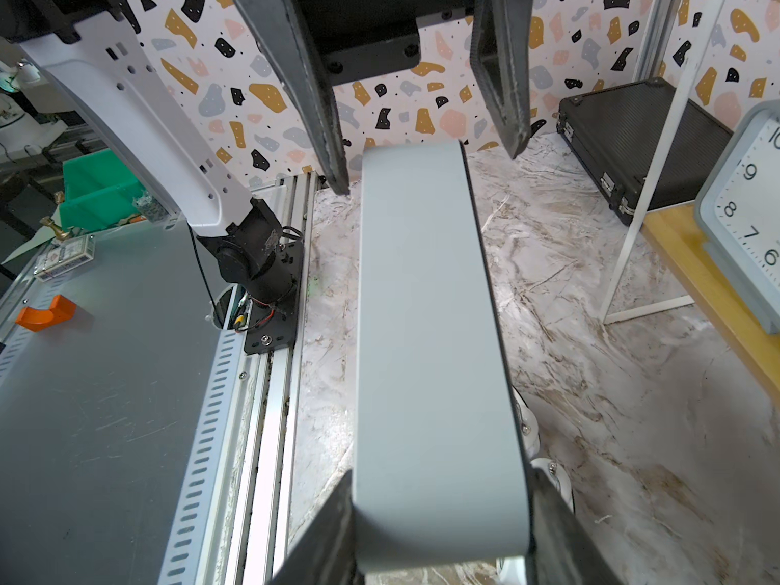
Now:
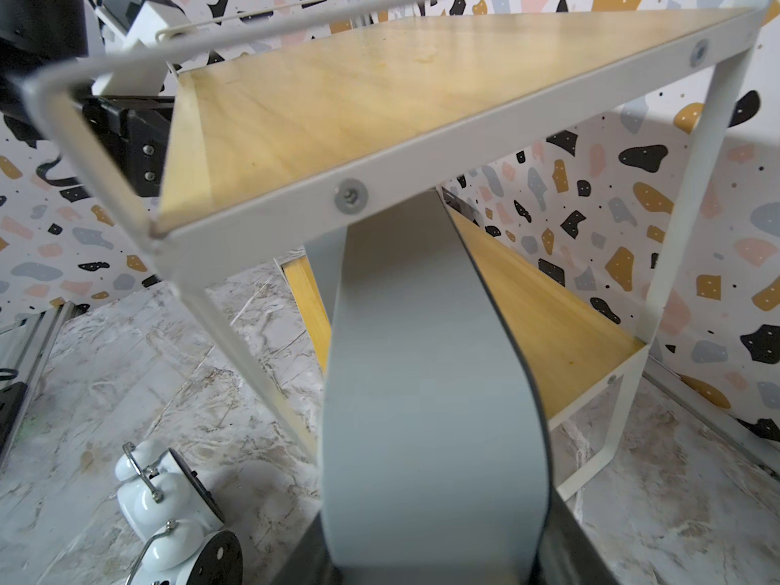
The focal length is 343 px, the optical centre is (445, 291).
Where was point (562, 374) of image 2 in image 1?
out of view
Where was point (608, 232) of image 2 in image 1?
out of view
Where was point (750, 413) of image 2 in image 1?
out of view
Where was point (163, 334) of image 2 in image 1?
hidden
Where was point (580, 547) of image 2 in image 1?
on the gripper
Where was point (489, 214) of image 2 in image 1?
out of view
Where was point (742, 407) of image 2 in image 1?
out of view
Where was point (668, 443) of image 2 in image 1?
out of view
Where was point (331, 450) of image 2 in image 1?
moved
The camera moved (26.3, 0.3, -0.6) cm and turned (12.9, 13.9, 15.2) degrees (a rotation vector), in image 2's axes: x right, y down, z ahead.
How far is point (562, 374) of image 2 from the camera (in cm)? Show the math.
In image 1: out of view, so can't triangulate
Depth ≈ 22.8 cm
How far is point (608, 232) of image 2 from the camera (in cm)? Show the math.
In image 1: out of view, so can't triangulate
Depth ≈ 42.0 cm
